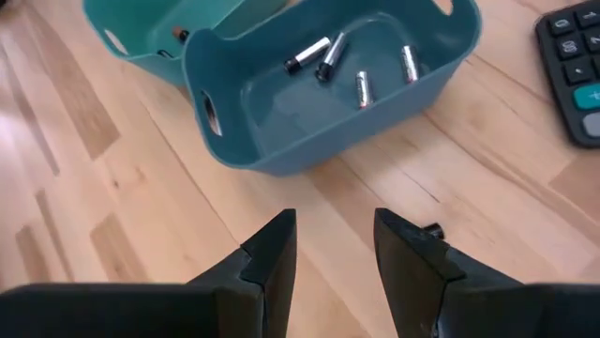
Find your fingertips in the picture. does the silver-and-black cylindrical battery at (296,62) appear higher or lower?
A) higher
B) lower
A) higher
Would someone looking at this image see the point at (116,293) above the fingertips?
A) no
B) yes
A) no
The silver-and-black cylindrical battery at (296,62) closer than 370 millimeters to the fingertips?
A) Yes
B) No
A) Yes
